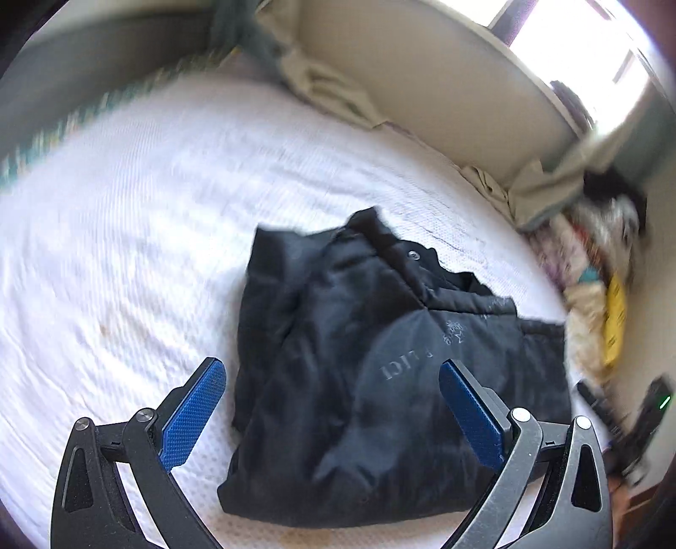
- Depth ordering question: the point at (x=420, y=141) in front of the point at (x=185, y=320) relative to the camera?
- no
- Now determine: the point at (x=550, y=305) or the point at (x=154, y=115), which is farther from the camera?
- the point at (x=550, y=305)
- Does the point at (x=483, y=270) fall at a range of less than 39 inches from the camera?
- yes
